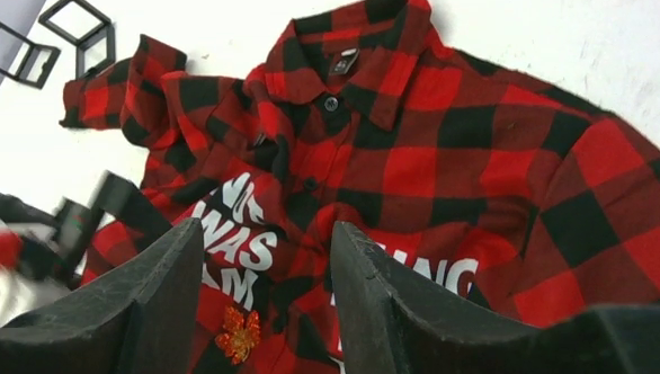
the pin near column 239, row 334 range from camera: 0.406 metres
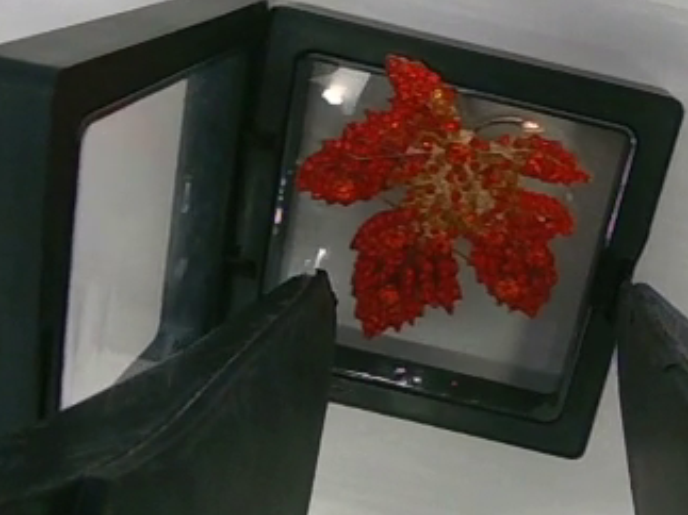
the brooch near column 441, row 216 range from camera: 0.151 metres
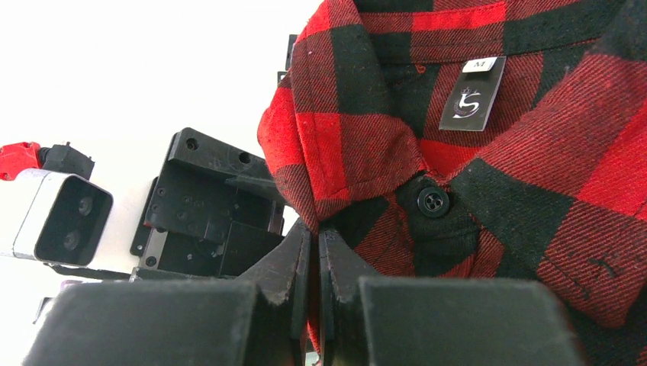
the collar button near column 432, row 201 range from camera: 0.130 metres
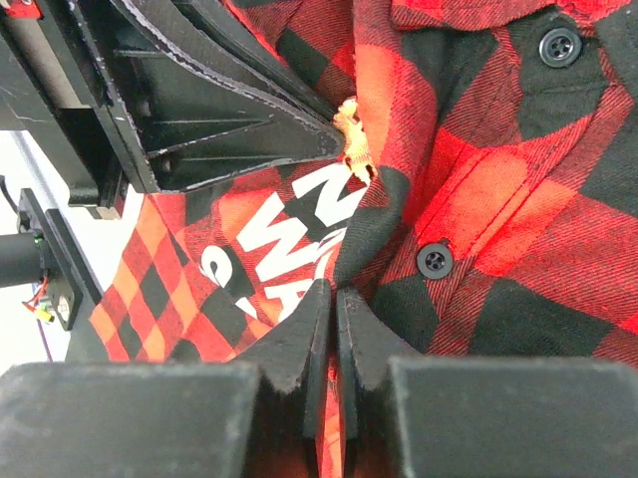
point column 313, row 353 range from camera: 0.086 metres
